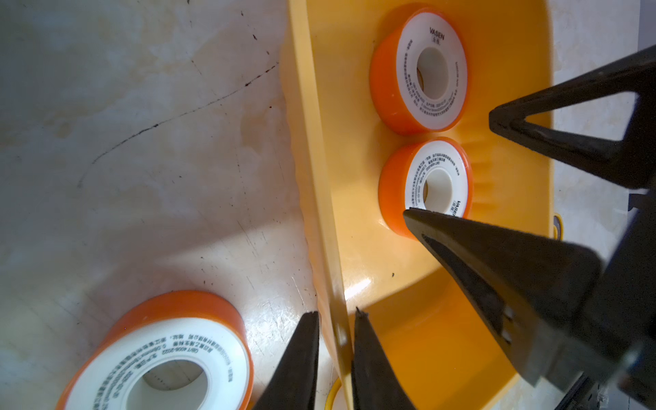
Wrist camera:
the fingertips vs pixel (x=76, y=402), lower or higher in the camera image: higher
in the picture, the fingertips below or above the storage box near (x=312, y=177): below
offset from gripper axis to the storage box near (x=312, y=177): left 0.6 centimetres, up 5.9 centimetres
